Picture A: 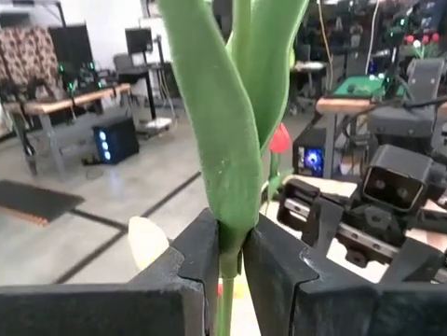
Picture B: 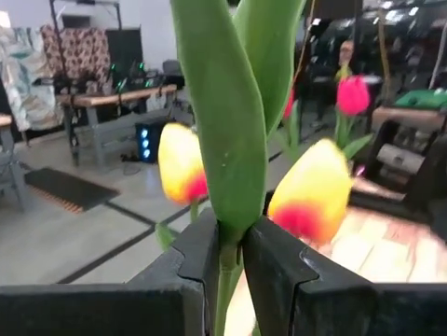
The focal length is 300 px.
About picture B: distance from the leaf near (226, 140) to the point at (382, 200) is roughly 79 centimeters
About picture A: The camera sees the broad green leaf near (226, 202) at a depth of 9 centimeters.
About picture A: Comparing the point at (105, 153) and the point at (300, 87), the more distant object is the point at (300, 87).
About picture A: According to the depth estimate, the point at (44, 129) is 304 centimeters from the camera.
